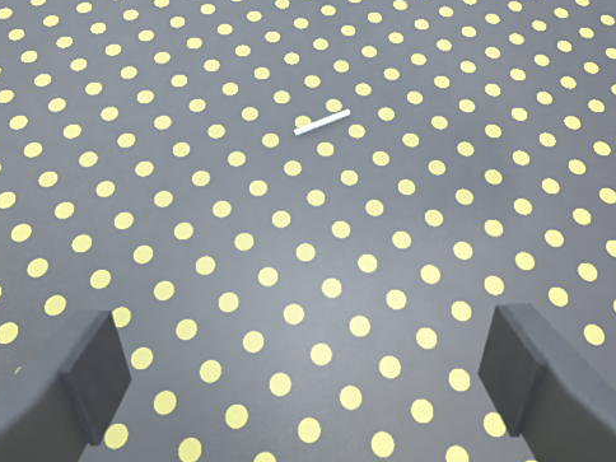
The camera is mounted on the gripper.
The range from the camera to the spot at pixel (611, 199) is 0.190 m.
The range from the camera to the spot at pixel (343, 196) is 0.187 m.
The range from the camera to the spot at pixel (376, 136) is 0.201 m.
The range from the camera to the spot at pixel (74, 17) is 0.230 m.
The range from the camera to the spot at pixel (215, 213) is 0.182 m.
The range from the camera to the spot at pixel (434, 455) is 0.144 m.
